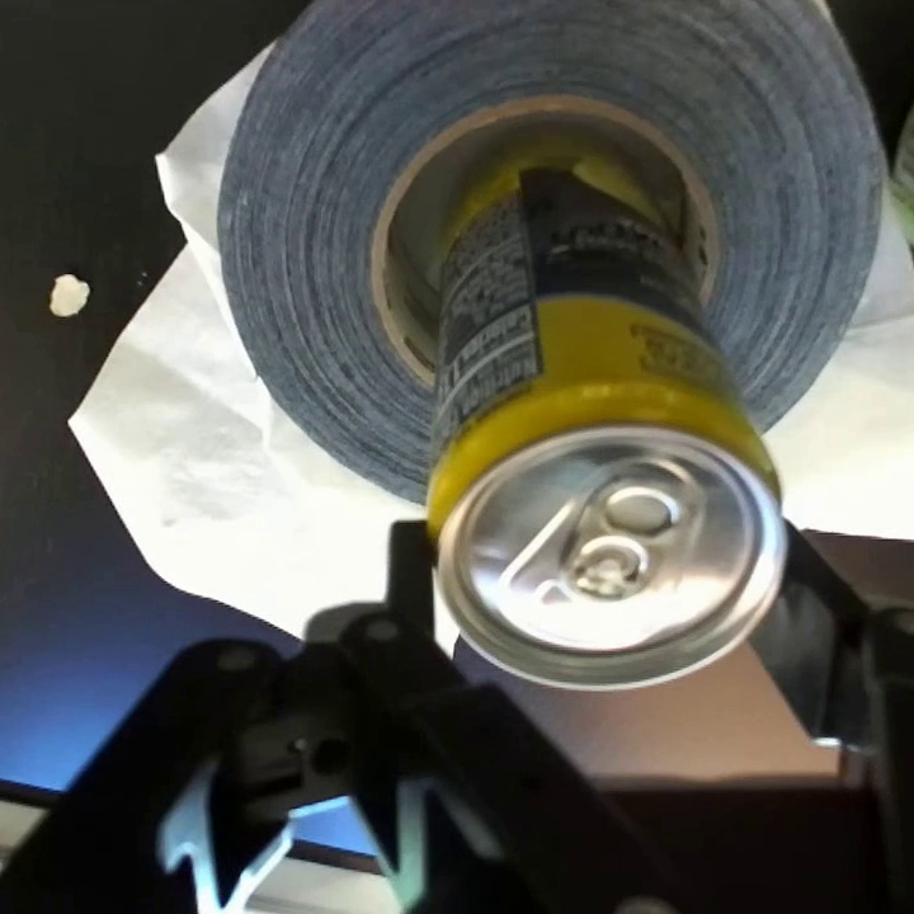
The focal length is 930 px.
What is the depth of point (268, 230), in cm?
22.0
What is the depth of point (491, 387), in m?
0.145
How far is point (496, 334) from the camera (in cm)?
15.5
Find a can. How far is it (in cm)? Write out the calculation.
Location: (622, 354)
Edge pixels: (433, 439), (744, 411)
Span in the image = sqrt((744 - 433)**2 + (439 - 411)**2) = 312 px
Real span ~ 4.8 cm
Depth = focal length * real span / span in the image = 930 * 4.8 / 312 = 14.3 cm
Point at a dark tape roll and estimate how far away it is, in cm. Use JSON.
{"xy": [317, 254], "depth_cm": 22.4}
